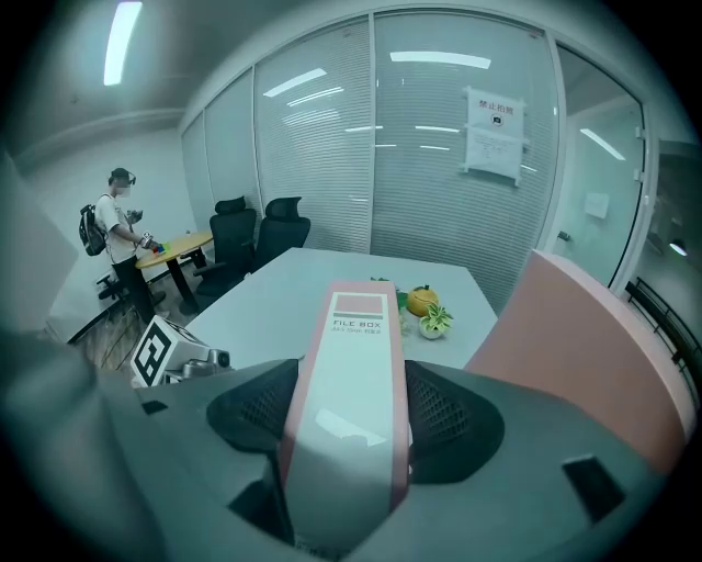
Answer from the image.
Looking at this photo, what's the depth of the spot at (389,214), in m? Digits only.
1.027
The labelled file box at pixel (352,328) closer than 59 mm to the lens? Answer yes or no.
no
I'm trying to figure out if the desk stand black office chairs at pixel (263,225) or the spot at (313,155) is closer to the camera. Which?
spot at (313,155)
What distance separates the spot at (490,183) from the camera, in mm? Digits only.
677
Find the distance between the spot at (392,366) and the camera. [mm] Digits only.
88
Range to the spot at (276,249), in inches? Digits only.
44.5
